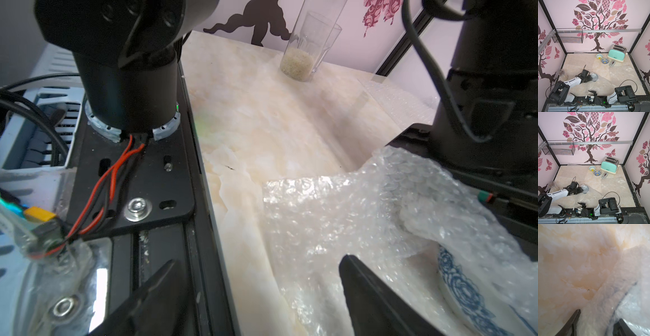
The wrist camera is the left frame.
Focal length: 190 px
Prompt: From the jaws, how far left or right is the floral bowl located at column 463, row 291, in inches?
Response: right 6.1 in

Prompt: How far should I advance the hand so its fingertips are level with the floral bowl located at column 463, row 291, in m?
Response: 0.028 m

